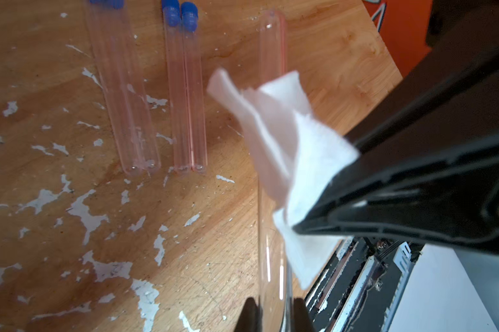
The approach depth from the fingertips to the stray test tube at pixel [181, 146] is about 13.0 centimetres.
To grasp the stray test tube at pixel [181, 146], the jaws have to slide left.
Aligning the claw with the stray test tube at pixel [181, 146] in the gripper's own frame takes 8.8 centimetres left and 2.9 centimetres up.
